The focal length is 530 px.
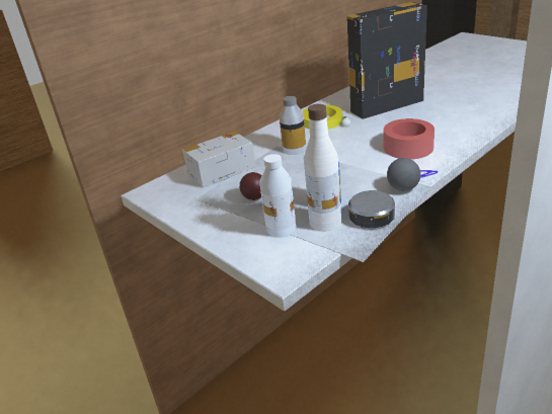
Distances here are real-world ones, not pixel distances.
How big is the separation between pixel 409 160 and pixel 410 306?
3.882 feet

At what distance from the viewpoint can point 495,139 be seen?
1.201 metres

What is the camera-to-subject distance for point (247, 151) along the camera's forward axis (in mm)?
1161

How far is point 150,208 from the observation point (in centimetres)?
109.6

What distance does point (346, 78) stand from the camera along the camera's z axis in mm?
1834

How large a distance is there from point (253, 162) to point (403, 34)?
0.505 meters

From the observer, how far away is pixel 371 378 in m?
1.804

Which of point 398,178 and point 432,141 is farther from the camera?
point 432,141

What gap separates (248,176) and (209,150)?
0.494 feet

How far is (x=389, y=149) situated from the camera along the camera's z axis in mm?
1165

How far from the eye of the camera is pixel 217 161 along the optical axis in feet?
3.708

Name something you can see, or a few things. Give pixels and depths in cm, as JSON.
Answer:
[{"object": "ball", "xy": [250, 186], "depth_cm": 103.8}, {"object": "bottle", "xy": [292, 128], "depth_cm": 118.5}, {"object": "can", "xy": [372, 210], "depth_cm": 93.6}, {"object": "box", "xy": [219, 158], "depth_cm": 113.0}]

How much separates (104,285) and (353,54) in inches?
63.90

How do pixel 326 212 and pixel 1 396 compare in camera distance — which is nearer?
pixel 326 212

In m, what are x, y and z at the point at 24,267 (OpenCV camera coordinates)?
(-1.185, 0.285, 2.565)

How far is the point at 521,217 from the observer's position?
431 millimetres

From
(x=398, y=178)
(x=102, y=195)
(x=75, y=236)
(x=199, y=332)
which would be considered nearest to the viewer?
(x=398, y=178)

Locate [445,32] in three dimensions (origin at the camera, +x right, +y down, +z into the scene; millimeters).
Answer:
(723, -744, 2177)
